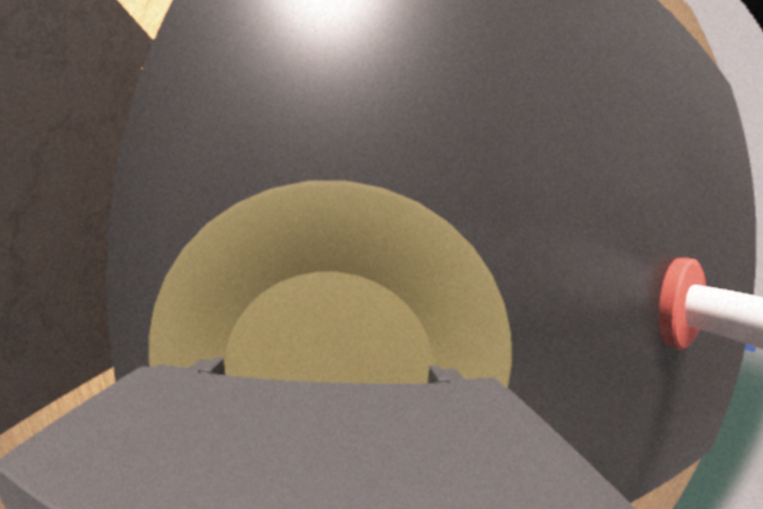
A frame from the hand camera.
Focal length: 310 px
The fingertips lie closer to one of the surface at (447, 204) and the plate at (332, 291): the plate at (332, 291).
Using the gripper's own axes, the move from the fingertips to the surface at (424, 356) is 55 millimeters right, 2 millimeters up and 27 millimeters forward.
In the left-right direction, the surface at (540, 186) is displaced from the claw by 135 millimeters right.
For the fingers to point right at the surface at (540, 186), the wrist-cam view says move up.
